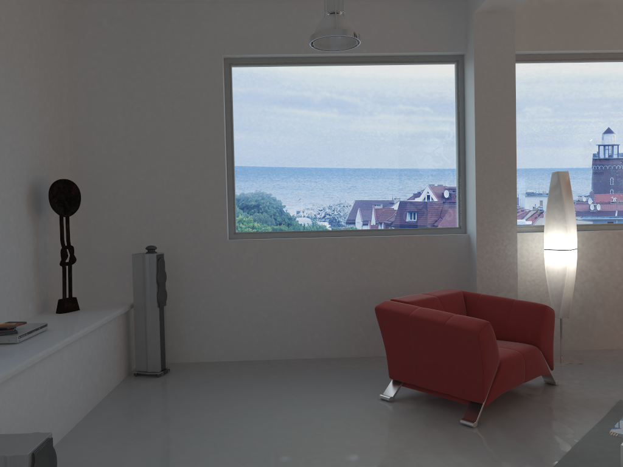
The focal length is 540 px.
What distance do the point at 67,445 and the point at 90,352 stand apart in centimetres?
80

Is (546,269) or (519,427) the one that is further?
(546,269)

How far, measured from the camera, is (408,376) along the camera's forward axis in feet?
13.3

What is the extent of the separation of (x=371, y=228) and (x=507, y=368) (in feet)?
6.92

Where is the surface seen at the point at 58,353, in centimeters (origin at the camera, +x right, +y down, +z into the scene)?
(-165, 78, 351)

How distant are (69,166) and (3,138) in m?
1.18

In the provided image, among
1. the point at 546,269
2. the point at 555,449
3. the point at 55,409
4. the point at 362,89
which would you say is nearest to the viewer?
the point at 555,449

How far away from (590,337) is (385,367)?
86.4 inches

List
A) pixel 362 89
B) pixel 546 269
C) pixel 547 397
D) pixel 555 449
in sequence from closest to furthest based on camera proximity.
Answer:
pixel 555 449, pixel 547 397, pixel 546 269, pixel 362 89

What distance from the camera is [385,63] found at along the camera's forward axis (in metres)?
5.41

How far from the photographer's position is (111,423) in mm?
3776

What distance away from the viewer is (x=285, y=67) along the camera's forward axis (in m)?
5.39

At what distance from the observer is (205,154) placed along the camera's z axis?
527 centimetres

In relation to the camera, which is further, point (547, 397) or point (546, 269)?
point (546, 269)

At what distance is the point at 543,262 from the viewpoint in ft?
17.8

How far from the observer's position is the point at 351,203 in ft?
17.9

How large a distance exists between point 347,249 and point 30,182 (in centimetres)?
287

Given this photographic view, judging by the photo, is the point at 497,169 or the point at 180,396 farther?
the point at 497,169

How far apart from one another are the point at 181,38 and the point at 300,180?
1.79 metres

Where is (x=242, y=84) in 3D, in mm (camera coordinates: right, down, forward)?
(-689, -1484, 5382)

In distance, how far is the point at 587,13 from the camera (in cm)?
535

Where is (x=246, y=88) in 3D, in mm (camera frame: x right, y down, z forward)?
(-653, -1448, 5384)

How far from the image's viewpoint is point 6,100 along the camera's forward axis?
4.09 m
